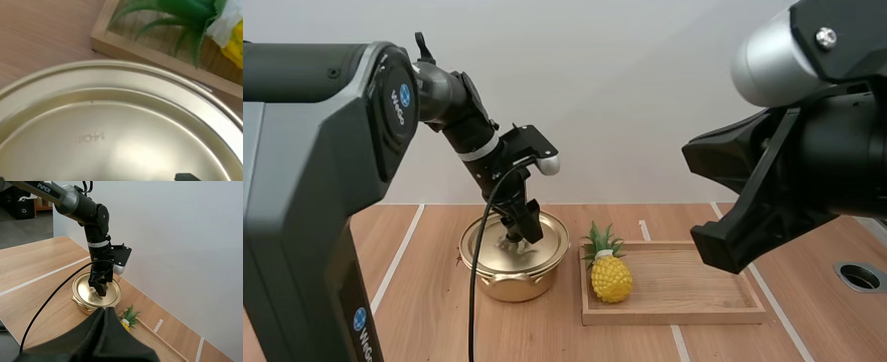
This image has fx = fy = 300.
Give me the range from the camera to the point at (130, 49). The distance from the camera to the point at (130, 49) is 19.4 centimeters.
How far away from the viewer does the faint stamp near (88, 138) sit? The picture puts the faint stamp near (88, 138) at a depth of 13.7 centimeters.
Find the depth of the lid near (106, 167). Relative to the camera, the lid near (106, 167) sits at a depth of 13.3 centimeters.
